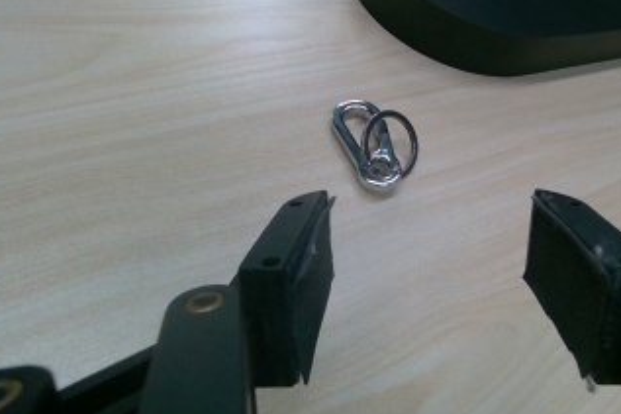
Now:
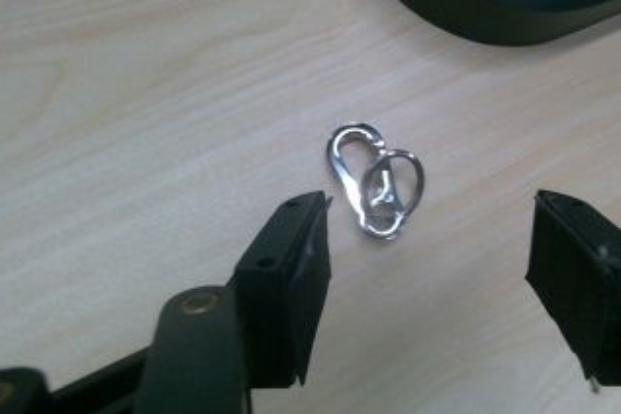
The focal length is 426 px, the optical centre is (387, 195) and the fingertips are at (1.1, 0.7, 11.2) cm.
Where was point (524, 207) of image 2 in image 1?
[508, 186]
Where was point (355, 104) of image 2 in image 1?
[357, 94]
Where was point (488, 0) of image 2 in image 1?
[465, 23]
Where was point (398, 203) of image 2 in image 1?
[395, 160]
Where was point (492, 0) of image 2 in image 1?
[468, 22]
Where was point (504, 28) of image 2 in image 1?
[479, 56]
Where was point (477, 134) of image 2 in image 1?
[461, 128]
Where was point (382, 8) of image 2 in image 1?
[380, 38]
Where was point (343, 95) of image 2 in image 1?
[347, 86]
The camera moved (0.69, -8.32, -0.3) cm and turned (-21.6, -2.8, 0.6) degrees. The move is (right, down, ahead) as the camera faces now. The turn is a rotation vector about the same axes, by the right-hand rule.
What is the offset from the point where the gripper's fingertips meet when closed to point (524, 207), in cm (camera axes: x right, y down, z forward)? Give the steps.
Same point in image 1: (508, 186)
Lens distortion: small
With the camera's turn undone = (508, 186) rotated by (21.6, 2.8, -0.6) degrees = (542, 13)
Shift in y = 13 - 207 = -194 px
Pixels from centre = 13 - 195 = -182 px
Depth = (focal length · move down - pixels from centre · move ahead) / shift = (426 · (-8.32) - (-182) · (-0.3)) / (-194) = (-3544.32 - 54.6) / (-194) = -3598.92 / (-194) = 18.6 cm
Right of the camera = (x - centre x) · depth / focal length = (524 - 387) · 18.6 / 426 = 6.0 cm
Down from the camera = (y - centre y) · depth / focal length = (207 - 195) · 18.6 / 426 = 0.5 cm
From the fingertips = (right, down, depth) - fingertips = (6.0, 0.5, 18.6) - (1.1, 0.7, 11.2) = (4.9, -0.2, 7.4) cm
Between the fingers? no
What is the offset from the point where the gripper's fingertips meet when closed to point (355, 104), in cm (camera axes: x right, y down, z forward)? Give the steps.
Same point in image 1: (357, 94)
Lens distortion: small
With the camera's turn undone = (357, 94) rotated by (21.6, 2.8, -0.6) degrees = (372, -102)
Shift in y = -102 - 104 = -206 px
Pixels from centre = -102 - 195 = -297 px
Depth = (focal length · move down - pixels from centre · move ahead) / shift = (426 · (-8.32) - (-297) · (-0.3)) / (-206) = (-3544.32 - 89.1) / (-206) = -3633.42 / (-206) = 17.6 cm
Right of the camera = (x - centre x) · depth / focal length = (355 - 387) · 17.6 / 426 = -1.3 cm
Down from the camera = (y - centre y) · depth / focal length = (104 - 195) · 17.6 / 426 = -3.8 cm
From the fingertips = (right, down, depth) - fingertips = (-1.3, -3.8, 17.6) - (1.1, 0.7, 11.2) = (-2.4, -4.5, 6.4) cm
Between the fingers? no
